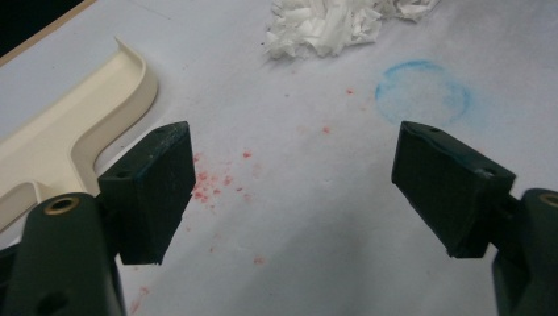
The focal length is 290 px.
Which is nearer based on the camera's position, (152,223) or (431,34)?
(152,223)

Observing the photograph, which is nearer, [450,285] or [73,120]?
[450,285]

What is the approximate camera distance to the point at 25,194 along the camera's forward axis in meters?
0.171

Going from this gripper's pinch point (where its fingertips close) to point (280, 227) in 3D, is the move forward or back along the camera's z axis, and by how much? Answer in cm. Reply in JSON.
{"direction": "forward", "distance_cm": 2.6}

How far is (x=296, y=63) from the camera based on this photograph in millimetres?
189

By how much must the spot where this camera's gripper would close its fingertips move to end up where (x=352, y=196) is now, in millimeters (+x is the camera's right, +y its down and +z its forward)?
(29, 22, 24)

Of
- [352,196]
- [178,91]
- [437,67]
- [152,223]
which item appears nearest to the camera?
[152,223]

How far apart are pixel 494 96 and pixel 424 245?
0.276 feet

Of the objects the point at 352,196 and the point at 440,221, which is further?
the point at 352,196

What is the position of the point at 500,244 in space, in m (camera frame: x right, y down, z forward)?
(0.056, 0.022, 0.071)

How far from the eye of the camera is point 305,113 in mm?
165

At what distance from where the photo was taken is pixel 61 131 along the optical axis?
0.721ft

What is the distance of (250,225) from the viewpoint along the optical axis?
138 millimetres

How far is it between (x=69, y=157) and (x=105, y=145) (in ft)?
0.089

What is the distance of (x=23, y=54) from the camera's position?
32.3cm

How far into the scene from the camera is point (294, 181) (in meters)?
0.144

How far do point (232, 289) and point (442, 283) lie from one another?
0.084m

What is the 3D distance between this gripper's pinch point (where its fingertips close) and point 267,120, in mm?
66

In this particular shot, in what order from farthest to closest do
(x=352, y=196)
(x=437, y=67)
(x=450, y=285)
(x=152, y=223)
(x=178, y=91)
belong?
(x=178, y=91)
(x=437, y=67)
(x=352, y=196)
(x=450, y=285)
(x=152, y=223)

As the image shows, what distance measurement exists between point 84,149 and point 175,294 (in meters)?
0.115

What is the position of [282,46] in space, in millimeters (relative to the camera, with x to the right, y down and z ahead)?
(2, -74, 189)

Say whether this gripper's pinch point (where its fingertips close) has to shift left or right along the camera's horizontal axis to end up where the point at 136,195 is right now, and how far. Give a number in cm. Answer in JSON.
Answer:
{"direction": "left", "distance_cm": 4.0}

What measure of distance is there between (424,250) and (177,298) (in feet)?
0.356

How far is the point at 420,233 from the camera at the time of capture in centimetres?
11.6

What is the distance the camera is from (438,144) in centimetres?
8.5

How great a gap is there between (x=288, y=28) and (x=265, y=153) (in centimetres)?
9.7

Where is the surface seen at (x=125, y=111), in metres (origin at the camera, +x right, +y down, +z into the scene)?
(-0.102, -0.031, 0.189)
